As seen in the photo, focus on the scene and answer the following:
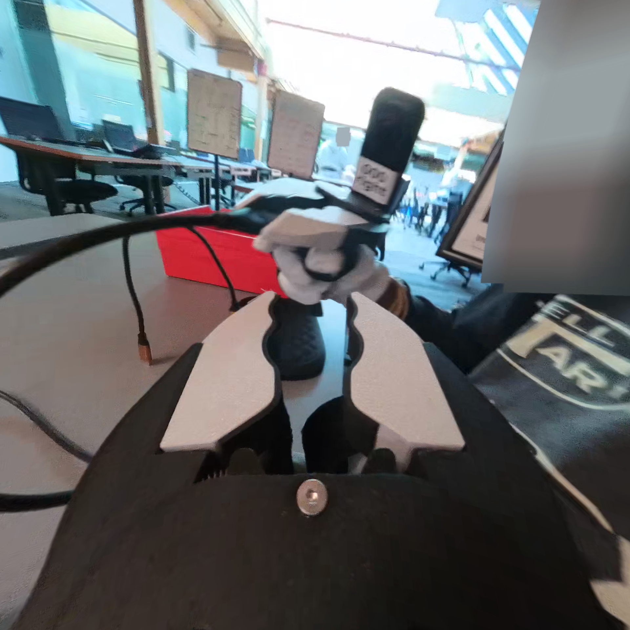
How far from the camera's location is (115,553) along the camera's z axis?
4.3cm

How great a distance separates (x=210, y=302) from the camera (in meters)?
0.427

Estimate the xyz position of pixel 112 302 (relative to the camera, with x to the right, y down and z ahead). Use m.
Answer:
(-0.286, -0.017, 0.374)

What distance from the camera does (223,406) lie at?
71 mm

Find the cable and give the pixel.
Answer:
(102, 235)

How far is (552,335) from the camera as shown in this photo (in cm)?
21.3

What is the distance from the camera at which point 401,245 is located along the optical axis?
4.542 meters

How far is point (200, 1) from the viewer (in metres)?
4.424

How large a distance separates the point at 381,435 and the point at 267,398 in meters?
0.031

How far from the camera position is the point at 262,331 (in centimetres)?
9.9

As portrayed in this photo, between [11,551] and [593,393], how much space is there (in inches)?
13.67

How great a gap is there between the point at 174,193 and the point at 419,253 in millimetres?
4327

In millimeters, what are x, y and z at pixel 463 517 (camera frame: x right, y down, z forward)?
(26, 36, 47)

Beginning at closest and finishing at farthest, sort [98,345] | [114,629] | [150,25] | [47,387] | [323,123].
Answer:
[114,629] → [47,387] → [98,345] → [323,123] → [150,25]

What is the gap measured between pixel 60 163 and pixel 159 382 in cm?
321.3

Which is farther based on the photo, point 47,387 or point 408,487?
point 47,387

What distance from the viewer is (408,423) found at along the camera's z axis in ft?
0.218

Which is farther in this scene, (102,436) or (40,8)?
(40,8)
